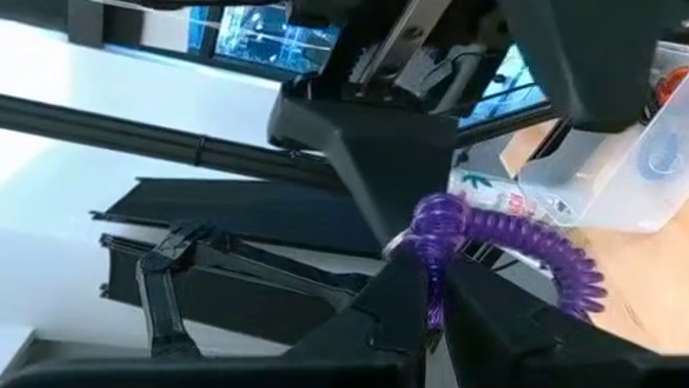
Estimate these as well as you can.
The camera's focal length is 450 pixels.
Quick one: depth of the spot at pixel (642, 303)? (Unit: millimeters) Format: JSON
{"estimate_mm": 359}
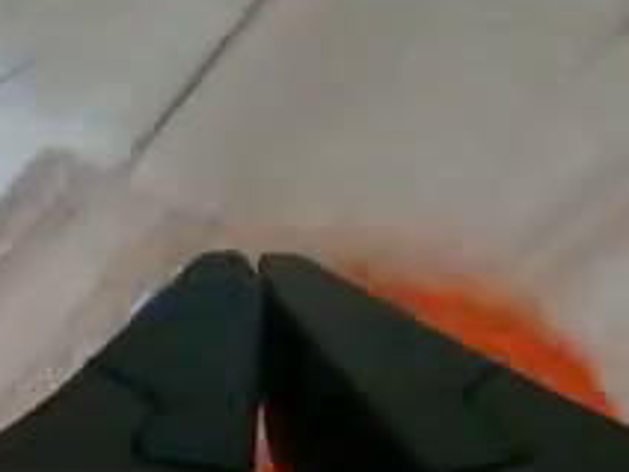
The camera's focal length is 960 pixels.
Quick one: depth of the spot at pixel (541, 310)? (Unit: millimeters) Format: JSON
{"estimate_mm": 147}
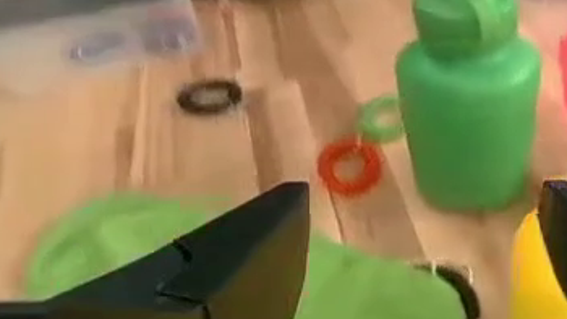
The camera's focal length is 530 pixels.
Quick one: depth of the spot at pixel (222, 264)? (Unit: millimeters) Format: JSON
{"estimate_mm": 72}
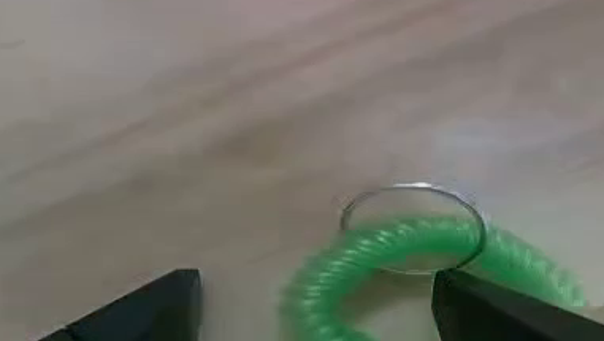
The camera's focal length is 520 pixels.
Quick one: depth of the spot at pixel (489, 172)? (Unit: millimeters) Format: JSON
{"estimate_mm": 128}
